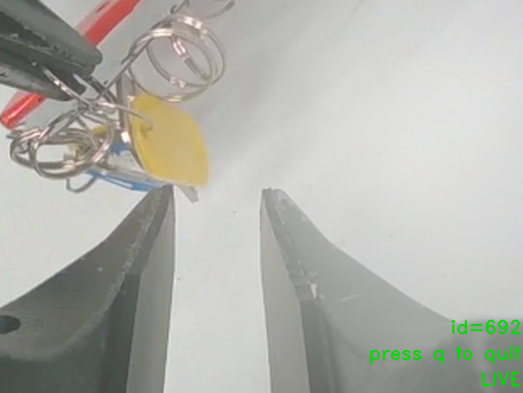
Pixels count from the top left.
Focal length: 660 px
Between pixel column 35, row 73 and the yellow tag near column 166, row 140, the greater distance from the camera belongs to the yellow tag near column 166, row 140.
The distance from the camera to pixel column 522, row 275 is 0.23 metres.
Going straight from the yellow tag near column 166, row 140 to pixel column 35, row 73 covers 0.04 metres.
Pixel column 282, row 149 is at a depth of 0.25 metres.
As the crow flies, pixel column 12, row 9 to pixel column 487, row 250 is 0.18 metres.
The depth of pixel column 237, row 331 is 0.25 metres.
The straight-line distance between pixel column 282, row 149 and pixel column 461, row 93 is 0.07 metres.
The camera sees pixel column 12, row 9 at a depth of 0.14 metres.
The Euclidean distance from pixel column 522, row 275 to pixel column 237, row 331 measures 0.10 metres.
